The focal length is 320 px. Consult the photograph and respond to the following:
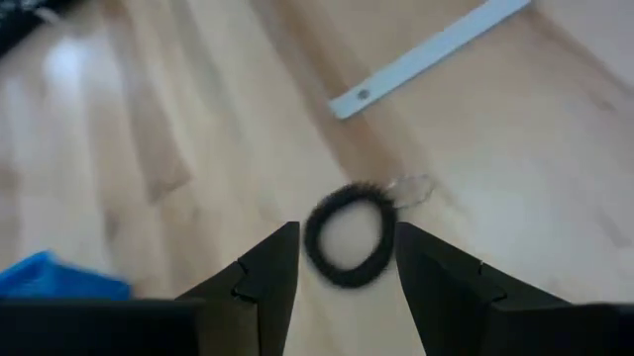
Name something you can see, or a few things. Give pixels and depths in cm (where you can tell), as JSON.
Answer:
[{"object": "tabletop", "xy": [149, 129], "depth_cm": 25.6}, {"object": "black coiled ring", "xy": [346, 235]}]

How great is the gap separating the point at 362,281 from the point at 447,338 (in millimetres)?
94

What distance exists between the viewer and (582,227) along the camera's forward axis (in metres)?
0.14

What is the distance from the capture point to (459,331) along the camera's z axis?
67 mm

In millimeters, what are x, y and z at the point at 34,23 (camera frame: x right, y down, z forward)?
(-319, -177, 358)

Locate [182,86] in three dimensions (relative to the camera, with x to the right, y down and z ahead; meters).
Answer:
(-0.108, -0.075, 0.255)

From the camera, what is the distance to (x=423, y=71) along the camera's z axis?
0.601 ft

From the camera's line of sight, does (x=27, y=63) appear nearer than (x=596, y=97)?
No

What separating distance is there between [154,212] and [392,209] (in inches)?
6.65

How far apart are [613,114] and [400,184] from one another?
9.9 cm

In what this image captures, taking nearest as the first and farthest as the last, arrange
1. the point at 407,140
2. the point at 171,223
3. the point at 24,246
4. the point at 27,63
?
1. the point at 407,140
2. the point at 171,223
3. the point at 24,246
4. the point at 27,63

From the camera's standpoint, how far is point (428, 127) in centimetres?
17.4

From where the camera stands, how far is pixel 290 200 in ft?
0.63

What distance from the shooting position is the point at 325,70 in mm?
208

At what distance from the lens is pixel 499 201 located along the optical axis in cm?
15.2

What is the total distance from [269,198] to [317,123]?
0.180ft

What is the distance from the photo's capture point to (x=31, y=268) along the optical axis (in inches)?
7.02

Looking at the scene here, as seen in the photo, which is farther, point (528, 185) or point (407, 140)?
point (407, 140)
